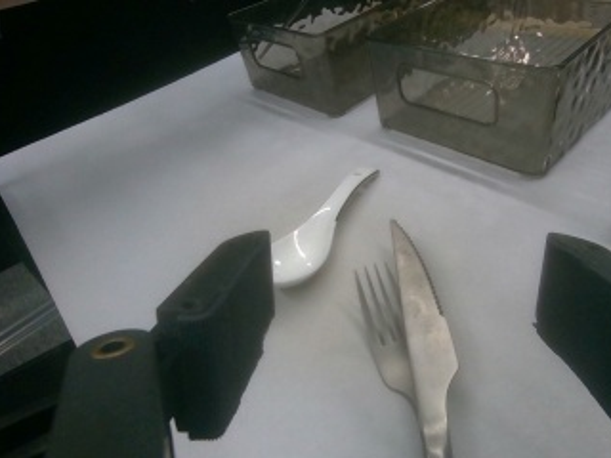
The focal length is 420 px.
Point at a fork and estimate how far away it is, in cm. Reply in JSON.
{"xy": [379, 304], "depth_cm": 22.5}
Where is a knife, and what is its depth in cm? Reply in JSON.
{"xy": [432, 352], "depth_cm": 18.2}
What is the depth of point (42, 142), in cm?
45.6
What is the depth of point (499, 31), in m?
0.434
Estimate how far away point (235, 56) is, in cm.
55.8
